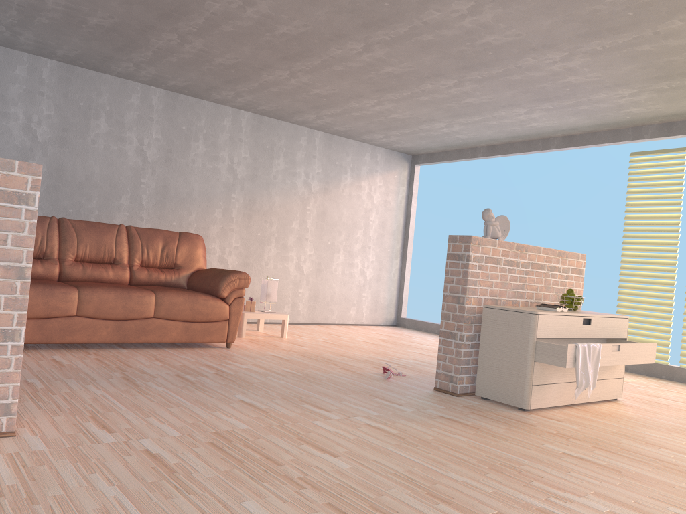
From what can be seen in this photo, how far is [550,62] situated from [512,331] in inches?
85.6

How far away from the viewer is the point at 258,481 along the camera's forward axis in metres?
2.06

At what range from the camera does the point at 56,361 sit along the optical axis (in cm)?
377

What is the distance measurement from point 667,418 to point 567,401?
630mm

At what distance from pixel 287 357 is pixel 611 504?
3.00 meters

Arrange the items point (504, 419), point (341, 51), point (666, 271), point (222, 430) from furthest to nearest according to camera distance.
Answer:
point (666, 271) > point (341, 51) > point (504, 419) > point (222, 430)

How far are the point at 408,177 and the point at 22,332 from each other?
6.77 meters

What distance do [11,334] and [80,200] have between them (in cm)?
390

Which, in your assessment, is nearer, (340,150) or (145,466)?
(145,466)

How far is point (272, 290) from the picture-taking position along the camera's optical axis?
241 inches

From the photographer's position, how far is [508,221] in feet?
13.7

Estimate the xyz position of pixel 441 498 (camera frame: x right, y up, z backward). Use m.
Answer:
(0.34, -0.84, -2.06)

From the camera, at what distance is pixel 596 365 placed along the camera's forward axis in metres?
3.62

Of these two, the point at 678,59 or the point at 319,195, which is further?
the point at 319,195

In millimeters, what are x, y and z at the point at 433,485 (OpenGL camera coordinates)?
(334, -841, -2185)

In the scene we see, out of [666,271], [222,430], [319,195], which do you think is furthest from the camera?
[319,195]

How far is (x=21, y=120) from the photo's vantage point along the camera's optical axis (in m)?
5.49

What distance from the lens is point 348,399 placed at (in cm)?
349

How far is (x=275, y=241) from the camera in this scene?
7.23 m

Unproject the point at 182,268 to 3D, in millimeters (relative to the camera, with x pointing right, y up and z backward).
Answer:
(-1459, -101, -5404)

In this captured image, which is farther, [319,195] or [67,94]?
[319,195]

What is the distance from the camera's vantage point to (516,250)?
4.19 metres

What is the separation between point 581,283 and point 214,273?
120 inches
